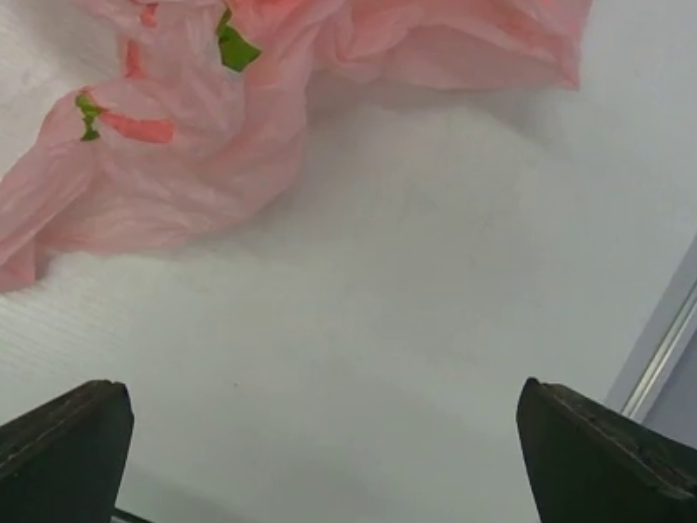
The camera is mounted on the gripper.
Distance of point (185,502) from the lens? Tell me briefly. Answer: Looking through the camera, point (185,502) is about 0.368 m away.
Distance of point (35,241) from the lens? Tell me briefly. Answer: Looking through the camera, point (35,241) is about 0.329 m away.
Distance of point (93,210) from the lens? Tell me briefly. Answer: Looking through the camera, point (93,210) is about 0.319 m away.
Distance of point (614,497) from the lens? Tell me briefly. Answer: Looking through the camera, point (614,497) is about 0.101 m away.
